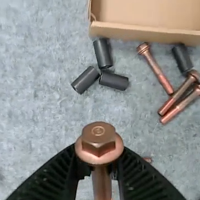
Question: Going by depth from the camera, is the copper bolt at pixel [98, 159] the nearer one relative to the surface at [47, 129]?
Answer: yep

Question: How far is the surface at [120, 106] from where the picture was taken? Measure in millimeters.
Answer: 327 mm

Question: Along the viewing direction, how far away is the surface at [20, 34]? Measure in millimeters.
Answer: 324 mm

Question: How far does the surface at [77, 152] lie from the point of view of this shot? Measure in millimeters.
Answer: 117 mm

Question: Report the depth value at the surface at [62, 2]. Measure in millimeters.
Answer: 333 mm

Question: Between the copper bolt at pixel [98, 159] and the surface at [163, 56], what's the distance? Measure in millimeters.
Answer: 257 mm

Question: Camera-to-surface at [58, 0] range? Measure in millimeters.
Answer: 333 mm

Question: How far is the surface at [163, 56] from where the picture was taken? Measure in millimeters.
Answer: 340 mm

